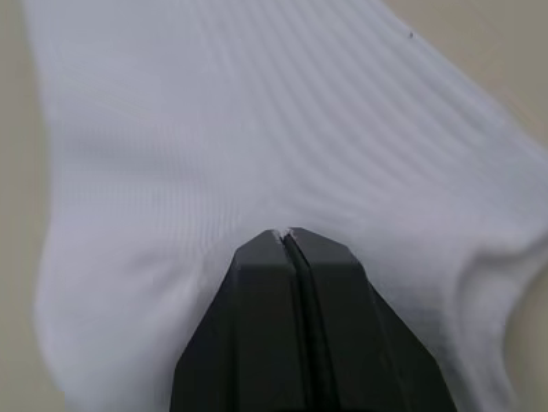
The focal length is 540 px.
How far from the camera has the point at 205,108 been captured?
115 millimetres

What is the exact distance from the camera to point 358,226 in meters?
0.098

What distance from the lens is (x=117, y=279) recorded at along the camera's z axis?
0.094m

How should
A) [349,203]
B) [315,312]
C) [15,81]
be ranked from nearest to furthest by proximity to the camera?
[315,312]
[349,203]
[15,81]

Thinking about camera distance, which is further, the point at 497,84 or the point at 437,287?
the point at 497,84

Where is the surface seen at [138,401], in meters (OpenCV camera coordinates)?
(-0.021, 0.031, 0.084)

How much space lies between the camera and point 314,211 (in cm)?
10.2

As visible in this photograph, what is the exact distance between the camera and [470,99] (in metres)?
0.111

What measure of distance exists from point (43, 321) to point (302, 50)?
7.8 cm

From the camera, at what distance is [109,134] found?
0.113m

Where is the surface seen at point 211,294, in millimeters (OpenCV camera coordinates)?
(-11, 15, 91)

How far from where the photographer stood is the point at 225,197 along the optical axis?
104 mm

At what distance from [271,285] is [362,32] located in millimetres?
73

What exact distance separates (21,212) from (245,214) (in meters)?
0.047

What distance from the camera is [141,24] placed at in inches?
5.00

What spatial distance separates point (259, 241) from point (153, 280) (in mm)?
19

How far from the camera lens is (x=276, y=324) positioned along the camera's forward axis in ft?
0.219

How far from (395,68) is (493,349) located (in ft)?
0.198

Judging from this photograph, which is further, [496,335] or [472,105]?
[472,105]

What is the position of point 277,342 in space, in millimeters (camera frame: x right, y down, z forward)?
(0, 16, 64)

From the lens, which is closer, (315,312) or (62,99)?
(315,312)

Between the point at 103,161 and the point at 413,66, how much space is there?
6.9 cm

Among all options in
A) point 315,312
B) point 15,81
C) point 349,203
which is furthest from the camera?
point 15,81
